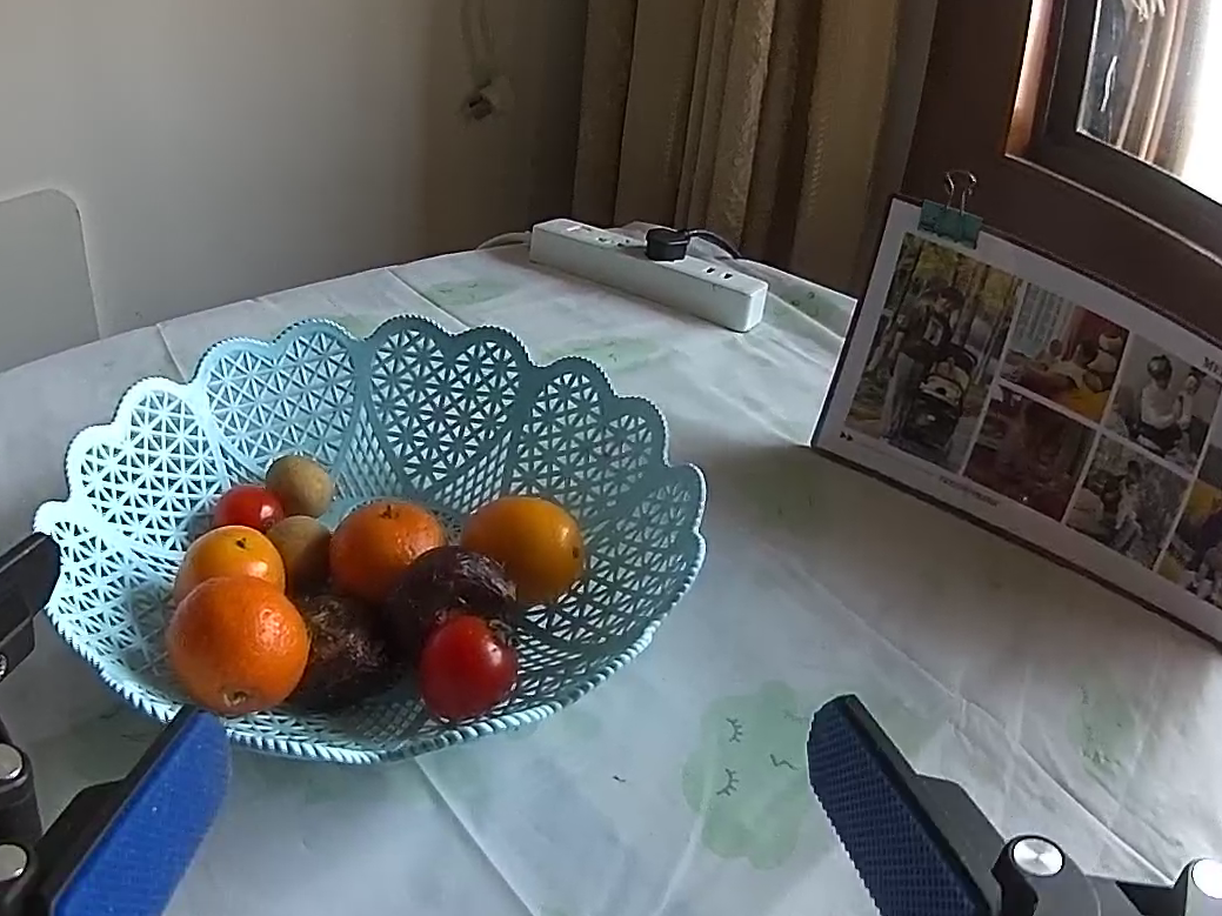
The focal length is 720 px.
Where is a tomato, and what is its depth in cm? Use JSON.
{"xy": [469, 667], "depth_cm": 18.9}
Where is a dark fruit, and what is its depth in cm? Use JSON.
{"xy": [443, 581], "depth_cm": 21.1}
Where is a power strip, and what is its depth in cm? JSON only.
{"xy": [692, 285], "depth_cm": 48.4}
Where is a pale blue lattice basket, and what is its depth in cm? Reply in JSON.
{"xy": [431, 418], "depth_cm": 31.0}
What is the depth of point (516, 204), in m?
0.879
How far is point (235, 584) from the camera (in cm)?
18.1
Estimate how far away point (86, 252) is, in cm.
60.0
